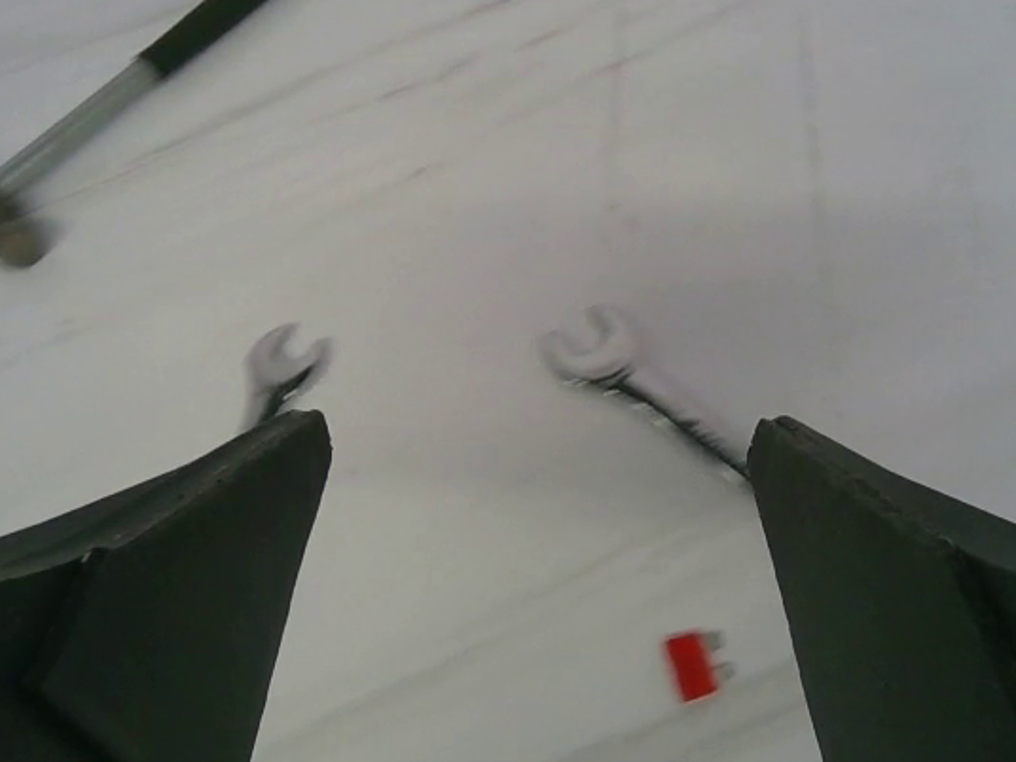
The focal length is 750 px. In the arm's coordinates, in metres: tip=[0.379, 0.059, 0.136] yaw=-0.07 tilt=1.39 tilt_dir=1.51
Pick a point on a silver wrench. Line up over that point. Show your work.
Silver wrench: at (279, 374)
Where the gripper would land: (550, 567)
Offset right in the image: about -0.106 m
Offset up in the image: about 0.073 m
Image right, in the arm's axes = (cos(yaw), sin(yaw)) = (cos(-0.07), sin(-0.07)) = (0.998, -0.070)
Image up, in the arm's axes = (-sin(yaw), cos(yaw)) = (0.070, 0.998)
Move = offset right * image right + offset up * image up = -0.106 * (0.998, -0.070) + 0.073 * (0.070, 0.998) = (-0.101, 0.080) m
New position = tip + move = (0.379, 0.059) + (-0.101, 0.080) = (0.278, 0.139) m
Distance to move = sqrt((-0.101)^2 + 0.080^2) = 0.129 m
Lined up before moving (within 0.02 m)? 0.129 >= 0.02, so no
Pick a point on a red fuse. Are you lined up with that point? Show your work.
Red fuse: at (689, 649)
Where the gripper would land: (550, 567)
Offset right in the image: about 0.045 m
Offset up in the image: about -0.027 m
Image right, in the arm's axes = (cos(yaw), sin(yaw)) = (cos(-0.07), sin(-0.07)) = (0.998, -0.070)
Image up, in the arm's axes = (-sin(yaw), cos(yaw)) = (0.070, 0.998)
Move = offset right * image right + offset up * image up = 0.045 * (0.998, -0.070) + (-0.027) * (0.070, 0.998) = (0.043, -0.030) m
New position = tip + move = (0.379, 0.059) + (0.043, -0.030) = (0.422, 0.029) m
Distance to move = sqrt(0.043^2 + (-0.030)^2) = 0.052 m
Lined up (within 0.02 m)? 0.052 >= 0.02, so no
